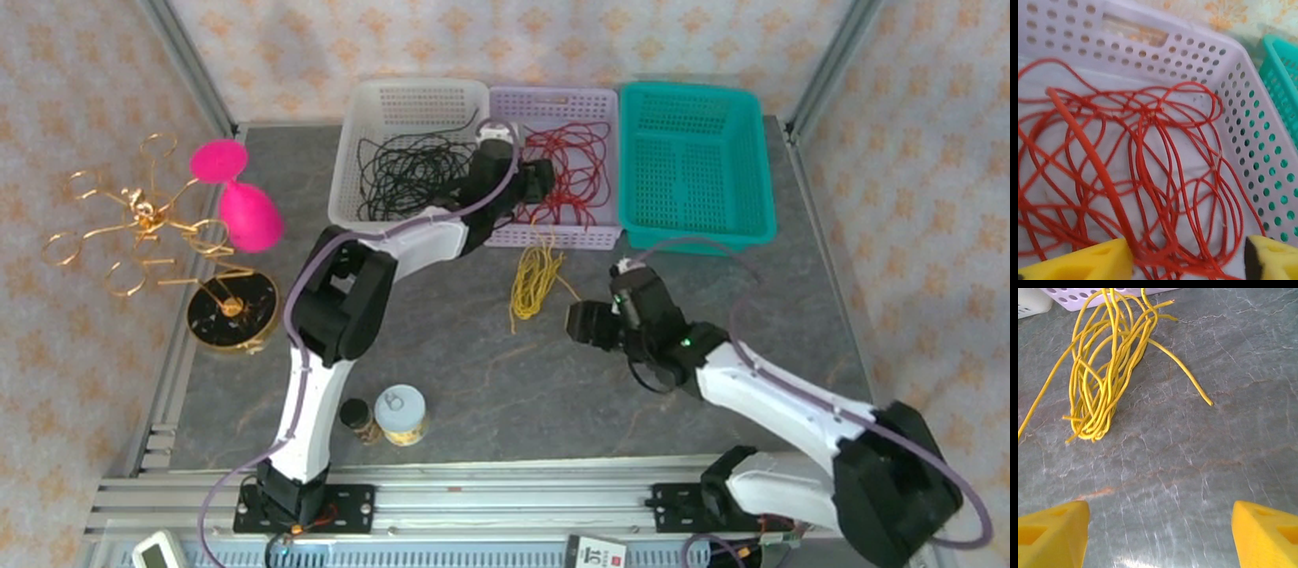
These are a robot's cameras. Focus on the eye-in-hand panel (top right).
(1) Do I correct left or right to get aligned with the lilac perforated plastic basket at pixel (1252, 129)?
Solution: right
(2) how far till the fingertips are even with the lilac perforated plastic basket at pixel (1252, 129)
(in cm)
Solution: 18.8
